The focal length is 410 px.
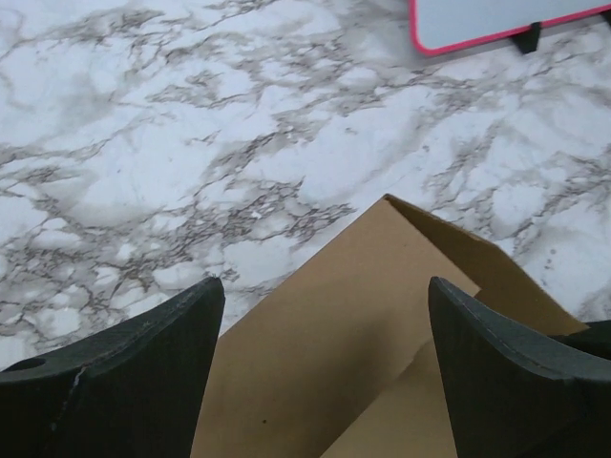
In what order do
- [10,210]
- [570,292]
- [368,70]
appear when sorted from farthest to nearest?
[368,70], [570,292], [10,210]

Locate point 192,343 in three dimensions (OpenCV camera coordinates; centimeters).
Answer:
(-3.2, 3.3, 12.1)

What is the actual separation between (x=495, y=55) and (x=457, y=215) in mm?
210

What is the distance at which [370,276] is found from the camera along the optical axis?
0.179 m

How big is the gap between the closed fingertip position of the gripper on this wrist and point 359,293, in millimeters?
33

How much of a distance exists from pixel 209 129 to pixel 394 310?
29.0cm

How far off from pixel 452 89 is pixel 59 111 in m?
0.386

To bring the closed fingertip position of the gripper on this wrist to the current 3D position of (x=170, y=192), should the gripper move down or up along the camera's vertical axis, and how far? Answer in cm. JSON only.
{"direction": "up", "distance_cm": 5.3}

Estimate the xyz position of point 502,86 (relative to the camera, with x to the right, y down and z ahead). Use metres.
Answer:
(0.223, -0.162, 0.449)

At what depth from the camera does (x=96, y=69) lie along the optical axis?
0.405 meters

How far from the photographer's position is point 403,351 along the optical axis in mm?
161

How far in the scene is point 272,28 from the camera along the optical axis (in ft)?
1.440

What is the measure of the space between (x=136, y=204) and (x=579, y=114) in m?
0.480

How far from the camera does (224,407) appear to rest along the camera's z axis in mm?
168

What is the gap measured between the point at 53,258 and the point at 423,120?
361 mm

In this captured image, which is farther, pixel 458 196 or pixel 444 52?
pixel 444 52

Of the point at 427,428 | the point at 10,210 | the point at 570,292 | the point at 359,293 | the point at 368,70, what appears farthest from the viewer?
the point at 368,70

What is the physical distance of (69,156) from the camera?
37.8 centimetres

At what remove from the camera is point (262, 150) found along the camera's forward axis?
0.397 metres

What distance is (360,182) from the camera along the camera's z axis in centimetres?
39.7

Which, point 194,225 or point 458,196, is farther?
point 458,196

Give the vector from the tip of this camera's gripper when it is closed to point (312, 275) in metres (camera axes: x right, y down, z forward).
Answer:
(-0.004, 0.000, 0.037)

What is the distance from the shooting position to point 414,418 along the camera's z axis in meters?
0.327

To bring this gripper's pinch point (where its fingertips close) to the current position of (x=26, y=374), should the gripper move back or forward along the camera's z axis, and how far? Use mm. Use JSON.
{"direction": "back", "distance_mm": 81}

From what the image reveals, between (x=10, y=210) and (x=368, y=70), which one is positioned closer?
(x=10, y=210)

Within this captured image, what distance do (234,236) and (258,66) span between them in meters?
0.179

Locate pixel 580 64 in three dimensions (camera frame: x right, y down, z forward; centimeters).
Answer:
(33.4, -20.0, 47.1)
